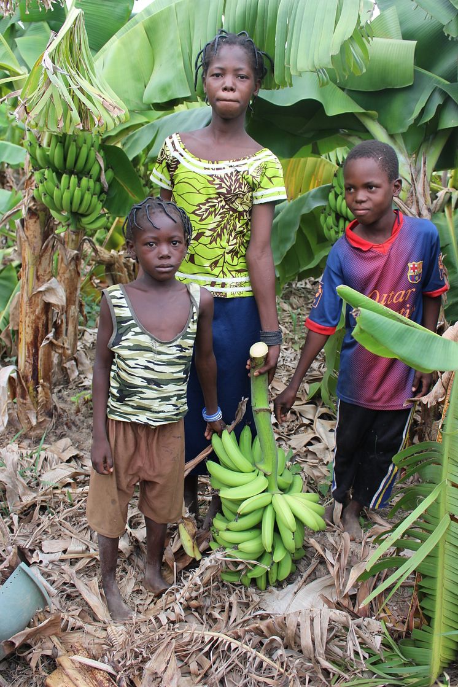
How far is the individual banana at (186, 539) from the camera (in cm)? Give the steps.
Edges: (181, 521), (191, 558)
Real size ≈ 14.5 cm
Apparent size = √((191 - 181)² + (558 - 521)²) = 38 px
Focal length ≈ 580 px
Distance from the camera = focal length × real size / apparent size = 580 × 14.5 / 38 = 221.3 cm
